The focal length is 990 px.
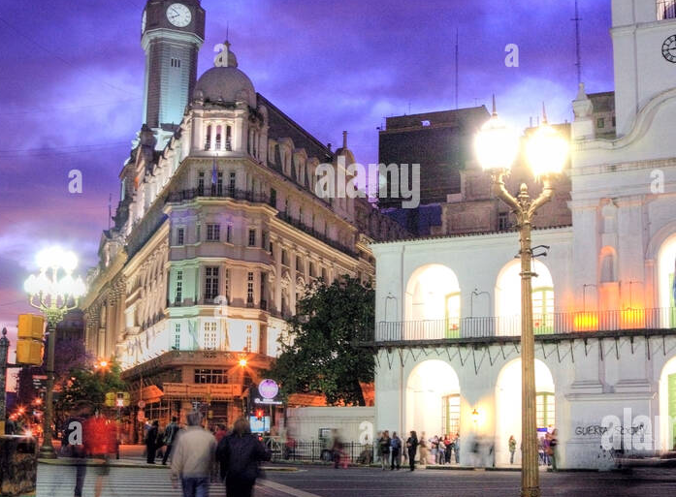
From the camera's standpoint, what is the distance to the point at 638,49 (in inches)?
1693

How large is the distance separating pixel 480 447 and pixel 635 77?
17393mm

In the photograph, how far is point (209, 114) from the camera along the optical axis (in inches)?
2660

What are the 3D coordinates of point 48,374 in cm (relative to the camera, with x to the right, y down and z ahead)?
(-855, 373, 2973)

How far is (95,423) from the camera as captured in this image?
18353mm

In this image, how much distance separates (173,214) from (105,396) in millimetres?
12716

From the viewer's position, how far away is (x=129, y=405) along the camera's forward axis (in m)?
75.8

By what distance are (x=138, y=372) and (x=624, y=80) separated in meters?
47.0

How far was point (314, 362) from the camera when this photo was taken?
5251 centimetres

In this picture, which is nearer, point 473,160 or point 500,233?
point 500,233

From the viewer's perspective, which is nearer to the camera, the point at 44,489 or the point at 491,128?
the point at 491,128

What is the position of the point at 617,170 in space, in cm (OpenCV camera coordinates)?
(1190, -335, 4188)

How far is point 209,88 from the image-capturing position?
2690 inches

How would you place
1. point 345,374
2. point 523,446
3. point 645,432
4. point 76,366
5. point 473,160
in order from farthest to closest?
point 76,366, point 473,160, point 345,374, point 645,432, point 523,446

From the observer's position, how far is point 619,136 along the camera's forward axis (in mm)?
42097

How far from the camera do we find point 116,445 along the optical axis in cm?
2265

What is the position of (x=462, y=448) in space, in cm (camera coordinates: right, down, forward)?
(539, 865, 4305)

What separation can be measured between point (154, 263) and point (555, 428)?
4088 cm

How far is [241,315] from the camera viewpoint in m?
65.1

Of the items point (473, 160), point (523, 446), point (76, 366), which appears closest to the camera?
point (523, 446)

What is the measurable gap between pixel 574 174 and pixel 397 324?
10527 millimetres

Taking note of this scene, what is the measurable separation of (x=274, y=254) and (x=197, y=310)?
7877mm

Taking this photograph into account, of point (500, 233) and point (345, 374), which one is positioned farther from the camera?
point (345, 374)
